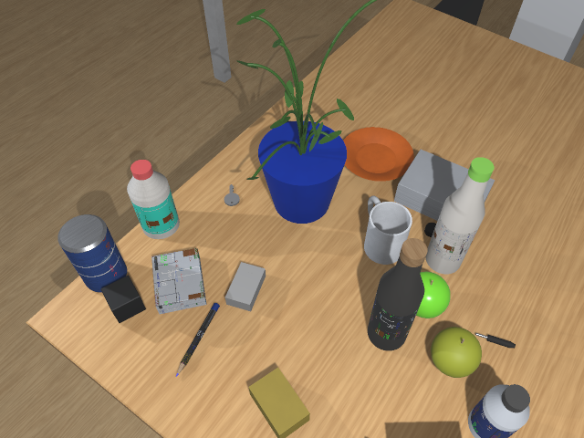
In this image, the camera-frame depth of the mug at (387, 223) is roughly 0.880 meters.
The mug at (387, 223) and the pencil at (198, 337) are 0.354 meters apart.
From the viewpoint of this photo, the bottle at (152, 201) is 0.820 meters away.
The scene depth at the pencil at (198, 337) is 0.784 meters.
